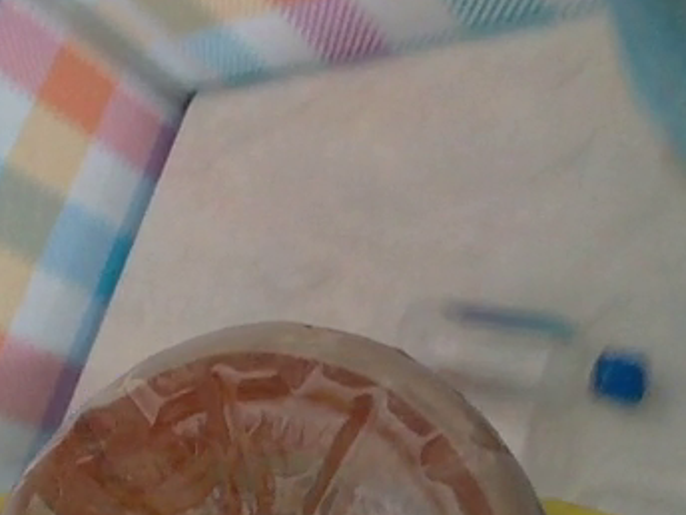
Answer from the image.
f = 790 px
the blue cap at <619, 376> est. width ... 3.2cm.
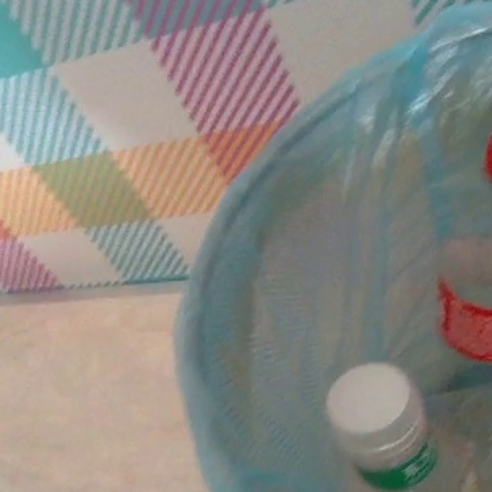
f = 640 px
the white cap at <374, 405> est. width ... 4.0cm.
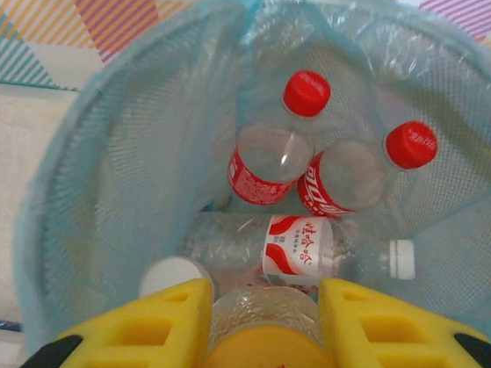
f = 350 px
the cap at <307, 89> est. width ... 2.9cm.
